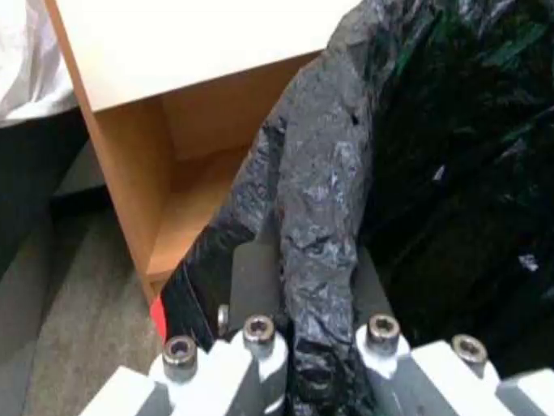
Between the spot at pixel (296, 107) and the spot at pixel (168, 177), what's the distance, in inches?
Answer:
27 inches
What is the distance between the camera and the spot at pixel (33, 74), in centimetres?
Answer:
50 centimetres
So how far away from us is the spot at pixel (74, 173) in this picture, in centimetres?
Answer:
86 centimetres
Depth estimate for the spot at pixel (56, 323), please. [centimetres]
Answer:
64 centimetres
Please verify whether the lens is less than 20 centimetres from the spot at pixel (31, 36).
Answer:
no
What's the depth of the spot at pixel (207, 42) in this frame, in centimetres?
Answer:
48 centimetres
